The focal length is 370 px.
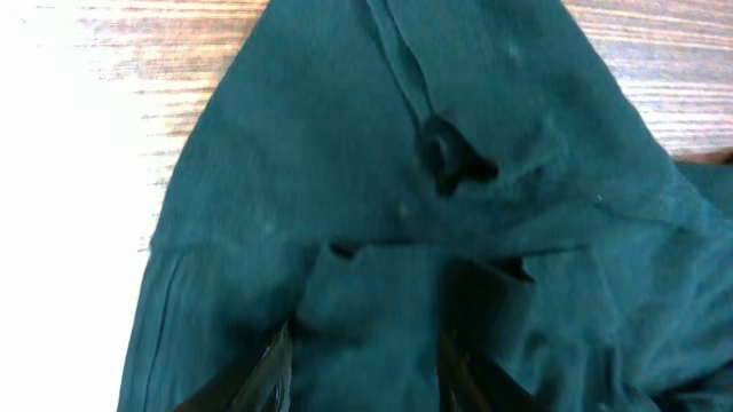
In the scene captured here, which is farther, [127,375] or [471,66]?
[471,66]

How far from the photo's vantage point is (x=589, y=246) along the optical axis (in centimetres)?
14.1

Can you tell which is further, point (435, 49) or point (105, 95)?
point (435, 49)

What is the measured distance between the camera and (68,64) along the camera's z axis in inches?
3.28

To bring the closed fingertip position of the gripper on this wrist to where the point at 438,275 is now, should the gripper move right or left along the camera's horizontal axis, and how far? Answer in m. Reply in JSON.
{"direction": "right", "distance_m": 0.025}

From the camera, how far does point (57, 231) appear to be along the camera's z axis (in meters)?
0.086

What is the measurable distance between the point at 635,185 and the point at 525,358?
0.078m

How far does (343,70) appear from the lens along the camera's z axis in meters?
0.103

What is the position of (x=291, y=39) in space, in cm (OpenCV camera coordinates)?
(-2.0, -4.4, 9.7)

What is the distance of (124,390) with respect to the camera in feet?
0.308

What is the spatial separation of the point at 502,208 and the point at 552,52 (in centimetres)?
5.5

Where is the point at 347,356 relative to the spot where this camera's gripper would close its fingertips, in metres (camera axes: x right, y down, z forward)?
(-0.005, 0.013, 0.020)

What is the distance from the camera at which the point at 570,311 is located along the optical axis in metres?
0.141

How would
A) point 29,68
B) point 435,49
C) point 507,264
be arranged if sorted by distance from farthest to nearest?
point 507,264 → point 435,49 → point 29,68

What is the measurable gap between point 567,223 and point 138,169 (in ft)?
0.456

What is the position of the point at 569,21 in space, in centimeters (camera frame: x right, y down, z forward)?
(6.8, -6.2, 12.4)

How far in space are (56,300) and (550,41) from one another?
15.9cm

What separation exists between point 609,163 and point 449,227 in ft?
0.223

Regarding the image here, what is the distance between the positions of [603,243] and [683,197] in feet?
0.142

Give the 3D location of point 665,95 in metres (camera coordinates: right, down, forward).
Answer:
(0.122, -0.045, 0.150)

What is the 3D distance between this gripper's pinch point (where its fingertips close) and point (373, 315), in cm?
2.2

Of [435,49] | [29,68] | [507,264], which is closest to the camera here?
[29,68]

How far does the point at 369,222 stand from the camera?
113 millimetres

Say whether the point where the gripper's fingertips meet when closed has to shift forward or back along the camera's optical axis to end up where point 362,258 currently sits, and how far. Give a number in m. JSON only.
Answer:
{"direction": "forward", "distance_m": 0.019}

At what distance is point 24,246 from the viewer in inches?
3.33

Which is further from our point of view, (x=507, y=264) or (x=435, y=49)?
(x=507, y=264)

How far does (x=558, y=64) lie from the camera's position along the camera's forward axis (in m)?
0.125
